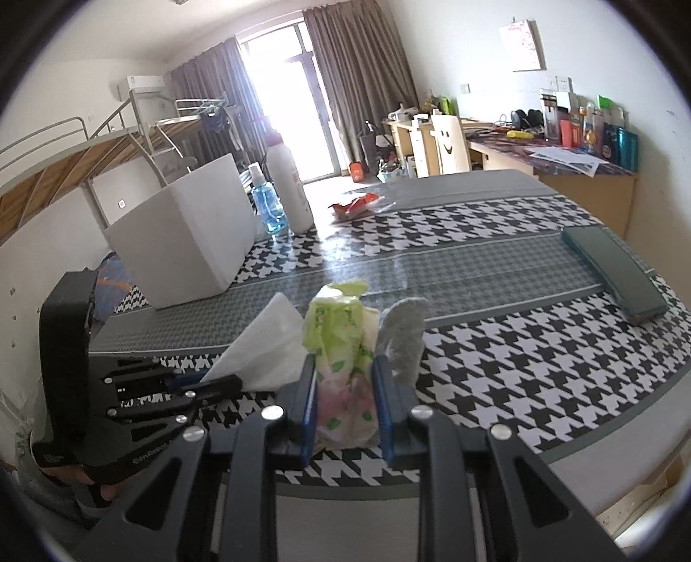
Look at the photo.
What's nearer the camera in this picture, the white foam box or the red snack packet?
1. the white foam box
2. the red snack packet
1. the white foam box
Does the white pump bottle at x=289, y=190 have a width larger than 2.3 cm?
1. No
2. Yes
2. Yes
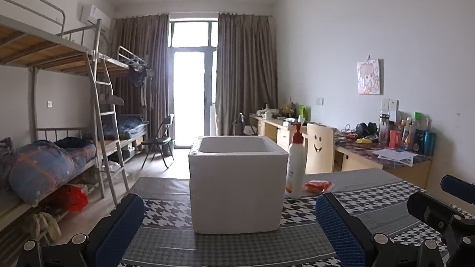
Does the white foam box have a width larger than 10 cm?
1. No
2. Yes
2. Yes
